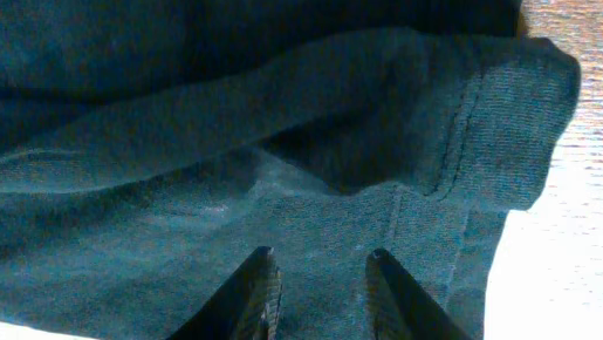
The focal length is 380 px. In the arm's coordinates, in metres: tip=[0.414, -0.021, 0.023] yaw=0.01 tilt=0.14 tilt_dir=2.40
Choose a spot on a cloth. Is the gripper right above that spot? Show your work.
Cloth: at (124, 35)
Going straight down, the gripper lands at: (329, 204)
Offset right in the picture ≈ -0.063 m
Offset up in the picture ≈ 0.053 m
Picture right, in the arm's axes = (cos(yaw), sin(yaw)) = (cos(0.01), sin(0.01)) = (1.000, 0.010)
Picture up, in the arm's axes = (-sin(yaw), cos(yaw)) = (-0.010, 1.000)
Move = offset right · picture right + offset up · picture up = -0.063 · (1.000, 0.010) + 0.053 · (-0.010, 1.000) = (-0.064, 0.052) m
New position = tip + move = (0.414, -0.021) + (-0.064, 0.052) = (0.350, 0.031) m
Length of the move = √((-0.064)² + 0.052²) = 0.082 m
Lined up (within 0.02 m)? 0.082 ≥ 0.02, so no
